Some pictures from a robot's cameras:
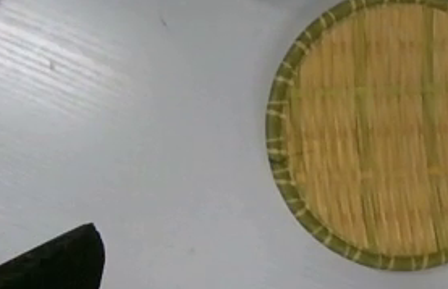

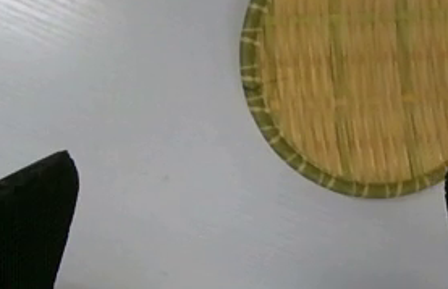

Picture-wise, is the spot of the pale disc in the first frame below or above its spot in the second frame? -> Below
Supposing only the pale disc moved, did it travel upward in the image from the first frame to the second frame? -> Yes
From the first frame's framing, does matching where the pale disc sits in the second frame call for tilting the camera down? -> Yes
